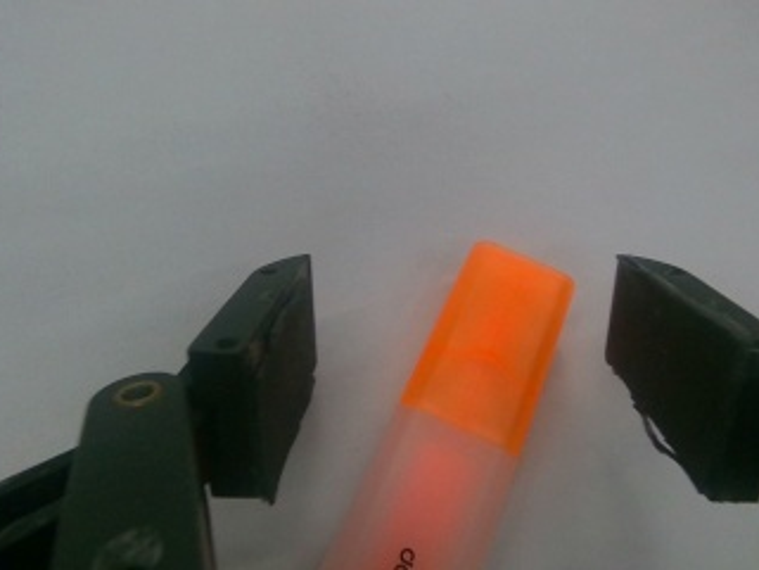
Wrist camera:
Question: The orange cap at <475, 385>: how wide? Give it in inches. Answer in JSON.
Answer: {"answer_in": 0.9}

